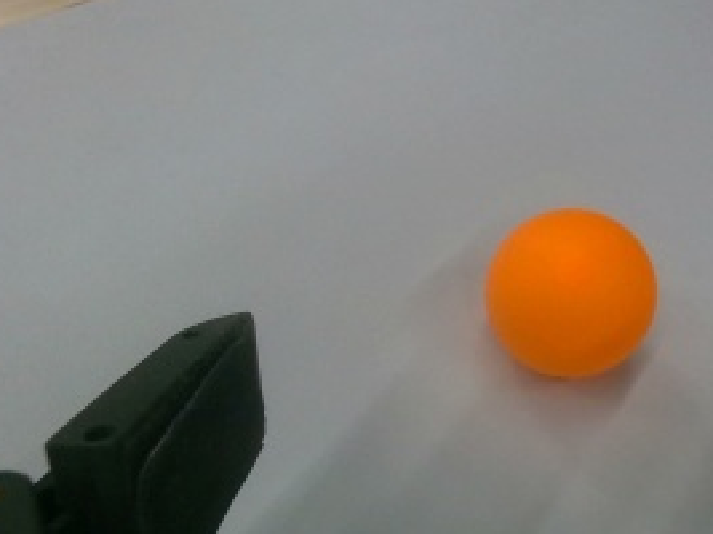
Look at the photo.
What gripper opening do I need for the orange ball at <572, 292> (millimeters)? I'd put it at 37 mm.
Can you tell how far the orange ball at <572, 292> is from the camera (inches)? Estimated at 4.8 in.
